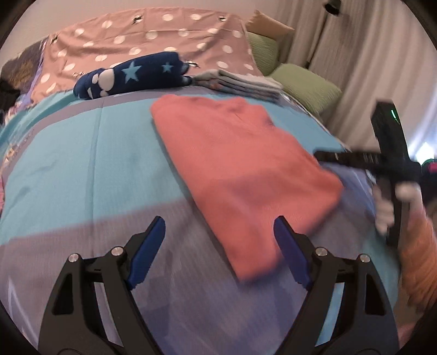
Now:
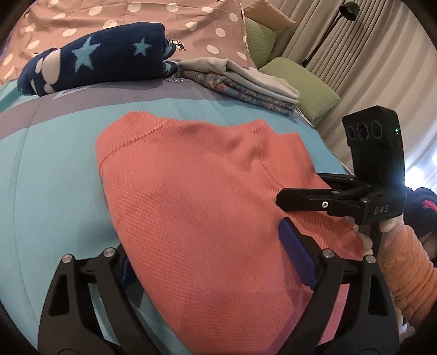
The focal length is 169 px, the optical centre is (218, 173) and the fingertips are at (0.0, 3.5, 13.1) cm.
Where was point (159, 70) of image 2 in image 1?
[179, 81]
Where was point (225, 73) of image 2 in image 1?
[219, 77]
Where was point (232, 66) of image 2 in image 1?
[223, 72]
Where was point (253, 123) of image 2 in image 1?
[233, 100]
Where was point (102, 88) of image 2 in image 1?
[145, 92]
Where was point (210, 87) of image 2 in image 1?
[213, 88]
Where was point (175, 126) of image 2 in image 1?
[187, 98]
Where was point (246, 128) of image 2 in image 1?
[227, 102]
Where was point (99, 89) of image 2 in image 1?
[143, 92]
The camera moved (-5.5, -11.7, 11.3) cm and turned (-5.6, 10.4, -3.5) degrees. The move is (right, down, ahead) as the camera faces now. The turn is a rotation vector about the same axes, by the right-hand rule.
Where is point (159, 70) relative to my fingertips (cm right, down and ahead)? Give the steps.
Same point in image 1: (179, 81)
Lens distortion: too large to triangulate
Depth ≈ 21.0 cm
Right of the camera ≈ -9.0 cm
Down from the camera ≈ -15.6 cm
From the fingertips = (right, down, depth) - fingertips = (-9.0, -15.6, 21.0) - (0.0, 3.5, 13.1) = (-9.0, -19.1, 7.9) cm
Between the fingers? no
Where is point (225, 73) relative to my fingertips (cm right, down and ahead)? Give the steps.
Same point in image 1: (219, 77)
Lens distortion: large, but it mostly cancels out here
Without the rotation = (219, 77) rotated by (5.6, -10.4, 3.5) degrees = (194, 52)
Disparity in x = 194 - 225 = -31 px
Pixels from centre = 194 - 218 = -24 px
Depth = (focal length · move right - pixels from centre · move ahead) / disparity = (169 · (-5.5) - (-24) · 11.3) / (-31) = (-929.5 - (-271.2)) / (-31) = -658.3 / (-31) = 21.2 cm
Right of the camera ≈ 1.0 cm
Down from the camera ≈ -14.3 cm
From the fingertips = (right, down, depth) - fingertips = (1.0, -14.3, 21.2) - (0.0, 3.5, 13.1) = (1.0, -17.8, 8.1) cm
Between the fingers? no
